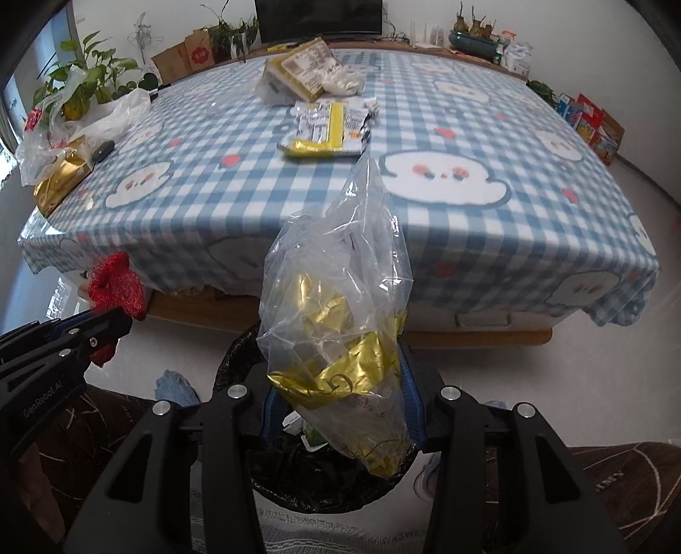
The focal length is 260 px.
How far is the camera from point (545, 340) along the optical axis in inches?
16.25

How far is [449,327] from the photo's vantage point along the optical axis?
39.9 centimetres

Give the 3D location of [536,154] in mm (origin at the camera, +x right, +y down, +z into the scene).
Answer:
(233, -152, 233)

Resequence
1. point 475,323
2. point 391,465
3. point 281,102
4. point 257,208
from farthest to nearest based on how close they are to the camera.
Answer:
1. point 475,323
2. point 281,102
3. point 257,208
4. point 391,465

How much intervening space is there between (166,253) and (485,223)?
11.46 inches

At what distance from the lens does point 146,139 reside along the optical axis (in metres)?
0.295

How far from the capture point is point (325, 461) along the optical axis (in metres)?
0.359

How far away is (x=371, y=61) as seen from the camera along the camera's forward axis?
1.356ft

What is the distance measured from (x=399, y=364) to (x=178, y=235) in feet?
0.675

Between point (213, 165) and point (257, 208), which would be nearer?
point (257, 208)

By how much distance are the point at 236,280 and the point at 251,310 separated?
0.718ft

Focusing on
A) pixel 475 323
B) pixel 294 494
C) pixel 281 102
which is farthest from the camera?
pixel 475 323

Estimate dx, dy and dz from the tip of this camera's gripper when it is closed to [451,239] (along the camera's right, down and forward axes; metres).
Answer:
(0.073, -0.064, 0.045)

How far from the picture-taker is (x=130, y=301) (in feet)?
0.386

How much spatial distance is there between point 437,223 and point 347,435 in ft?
0.474

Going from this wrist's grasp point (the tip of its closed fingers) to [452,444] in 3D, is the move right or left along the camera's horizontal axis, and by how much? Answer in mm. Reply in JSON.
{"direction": "right", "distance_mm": 26}

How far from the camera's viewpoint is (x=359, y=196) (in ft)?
0.343

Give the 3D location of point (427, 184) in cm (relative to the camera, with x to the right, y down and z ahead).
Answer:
(6.4, -7.5, 19.4)

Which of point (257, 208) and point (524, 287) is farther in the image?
point (524, 287)

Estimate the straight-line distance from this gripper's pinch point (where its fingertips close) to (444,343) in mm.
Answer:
346

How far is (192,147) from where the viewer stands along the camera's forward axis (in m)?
0.251

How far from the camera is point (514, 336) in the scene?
1.361ft

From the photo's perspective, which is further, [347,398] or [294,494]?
[294,494]

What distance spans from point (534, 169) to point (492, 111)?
0.151 m

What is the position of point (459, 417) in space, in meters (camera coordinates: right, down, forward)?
(0.032, 0.040, 0.062)

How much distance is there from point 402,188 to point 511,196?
101mm

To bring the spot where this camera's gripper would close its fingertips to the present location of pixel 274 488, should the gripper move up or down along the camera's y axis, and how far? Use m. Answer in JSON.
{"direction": "down", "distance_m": 0.229}
